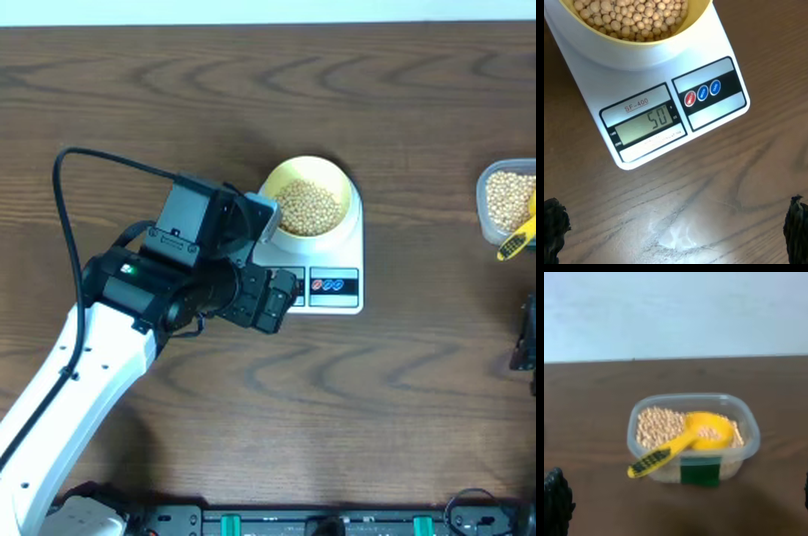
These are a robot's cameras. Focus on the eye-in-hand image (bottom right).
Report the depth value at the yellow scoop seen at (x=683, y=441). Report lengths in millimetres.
269
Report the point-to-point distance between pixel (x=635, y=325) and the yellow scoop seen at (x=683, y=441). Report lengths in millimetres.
394
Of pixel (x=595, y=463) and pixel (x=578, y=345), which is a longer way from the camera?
pixel (x=578, y=345)
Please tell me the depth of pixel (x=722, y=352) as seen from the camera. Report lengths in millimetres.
620
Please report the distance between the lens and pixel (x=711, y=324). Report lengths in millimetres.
578
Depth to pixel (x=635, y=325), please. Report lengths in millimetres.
570
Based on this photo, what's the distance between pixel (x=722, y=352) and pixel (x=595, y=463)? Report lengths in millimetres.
427
